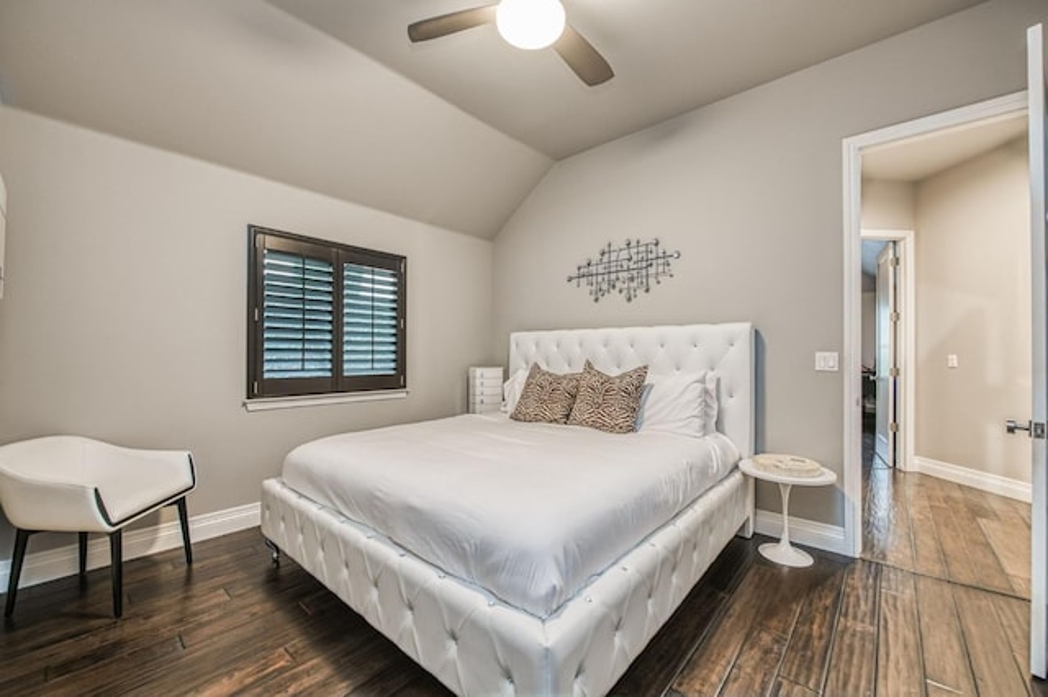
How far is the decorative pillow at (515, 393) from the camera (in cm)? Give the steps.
Opposite edges: (521, 368), (504, 411)
Physical size ≈ 38.3 cm
Size in pixels = √((521 − 504)² + (411 − 368)²) = 46 px
Focal length ≈ 450 px
Distance = focal length × physical size ÷ size in pixels = 450 × 38.3 ÷ 46 = 374.7 cm
